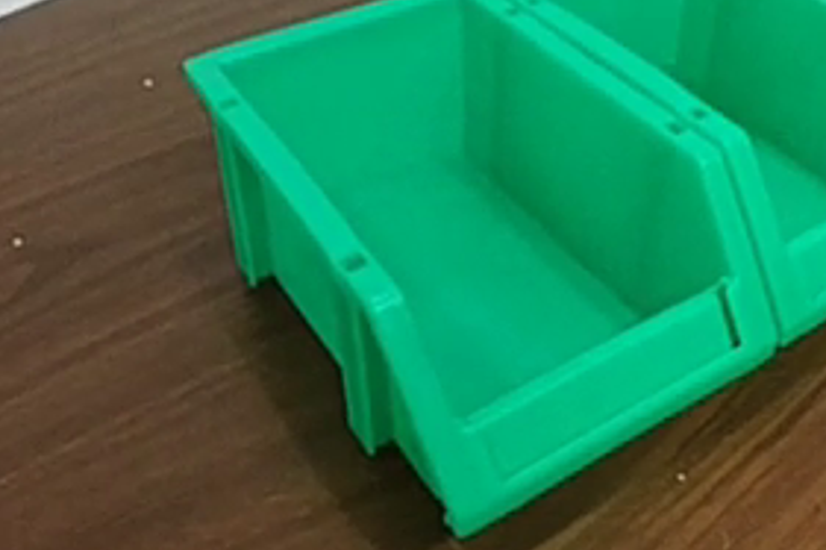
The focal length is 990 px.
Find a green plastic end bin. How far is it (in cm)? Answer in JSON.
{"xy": [515, 257], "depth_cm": 36.9}
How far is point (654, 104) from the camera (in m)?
0.31
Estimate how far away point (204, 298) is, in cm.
35.7
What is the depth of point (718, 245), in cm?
29.3
